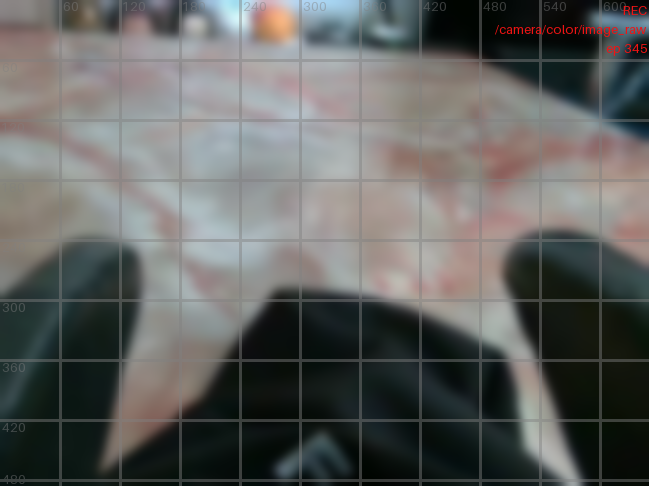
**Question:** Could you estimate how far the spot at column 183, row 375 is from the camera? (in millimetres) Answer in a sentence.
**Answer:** Along the camera's viewing axis, the spot at column 183, row 375 is 257 mm out.

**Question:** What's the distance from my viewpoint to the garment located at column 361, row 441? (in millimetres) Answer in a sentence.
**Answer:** The estimated depth of the garment located at column 361, row 441 from the camera is 166 mm.

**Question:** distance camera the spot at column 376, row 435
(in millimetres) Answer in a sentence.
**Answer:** The distance from the camera to the spot at column 376, row 435 is 173 mm.

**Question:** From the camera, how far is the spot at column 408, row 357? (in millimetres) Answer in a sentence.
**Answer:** The spot at column 408, row 357 is at a depth of 222 mm.

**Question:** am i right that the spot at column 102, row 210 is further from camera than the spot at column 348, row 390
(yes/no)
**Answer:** Yes

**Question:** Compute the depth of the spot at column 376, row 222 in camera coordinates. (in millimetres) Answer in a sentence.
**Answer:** The distance between the lens and the spot at column 376, row 222 is 405 mm.

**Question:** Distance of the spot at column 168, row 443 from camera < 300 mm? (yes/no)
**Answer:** Yes

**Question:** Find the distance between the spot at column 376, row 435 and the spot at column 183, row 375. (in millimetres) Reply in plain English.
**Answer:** Straight-line distance, the spot at column 376, row 435 to the spot at column 183, row 375: 113 mm.

